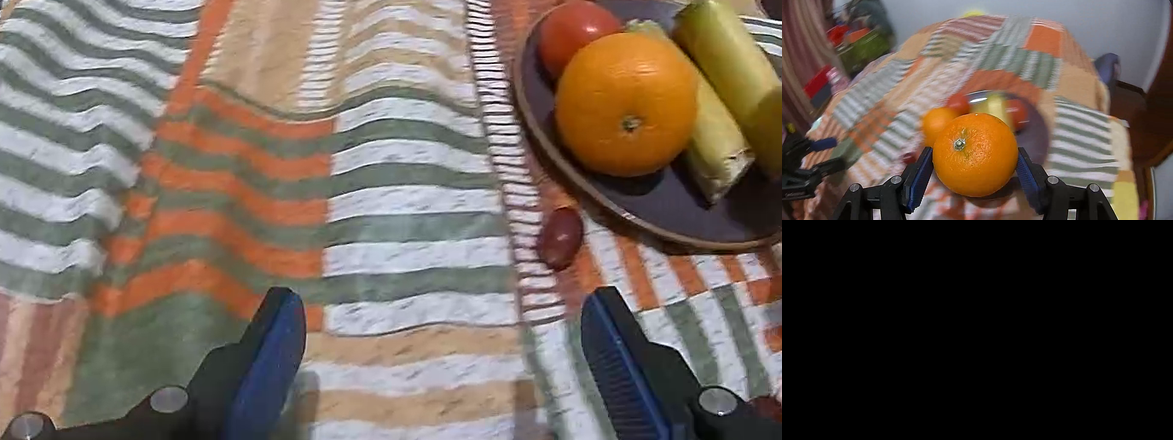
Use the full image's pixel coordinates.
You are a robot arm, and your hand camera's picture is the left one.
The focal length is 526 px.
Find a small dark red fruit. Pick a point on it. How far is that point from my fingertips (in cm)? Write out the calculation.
Where the fingertips would meet: pixel (446, 298), depth ≈ 13.1 cm
Small dark red fruit: pixel (560, 236), depth ≈ 21.1 cm
Ahead = object depth - fingertip depth = 21.1 - 13.1 = 8.0 cm
Right of the fingertips ≈ 4.7 cm
Down from the fingertips ≈ -0.4 cm
Total distance = sqrt(ahead^2 + right^2 + down^2) = sqrt(8.0^2 + 4.7^2 + (-0.4)^2) = 9.3 cm
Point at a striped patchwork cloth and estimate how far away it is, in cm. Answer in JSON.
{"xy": [238, 124], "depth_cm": 23.5}
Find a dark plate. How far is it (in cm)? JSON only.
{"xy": [667, 214], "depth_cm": 23.4}
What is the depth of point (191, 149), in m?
0.210
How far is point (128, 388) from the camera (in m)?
0.143
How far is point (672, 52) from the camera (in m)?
0.222
